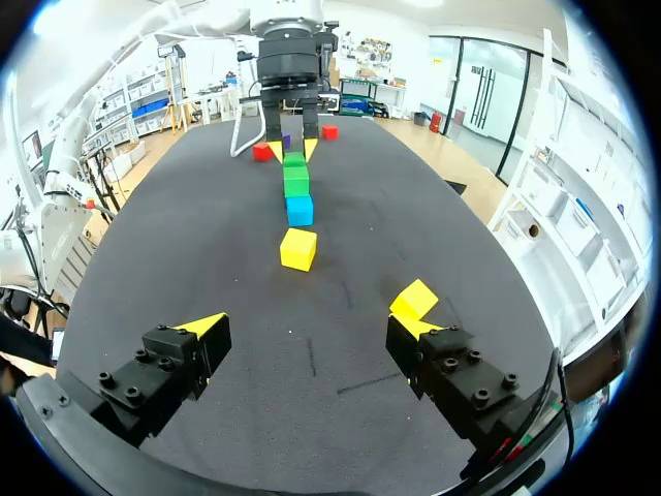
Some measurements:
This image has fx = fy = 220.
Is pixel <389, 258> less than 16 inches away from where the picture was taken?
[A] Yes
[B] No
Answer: A
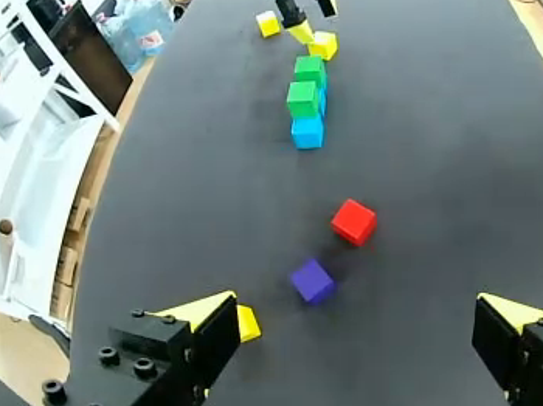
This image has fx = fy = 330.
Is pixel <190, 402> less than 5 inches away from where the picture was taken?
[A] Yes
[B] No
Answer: A
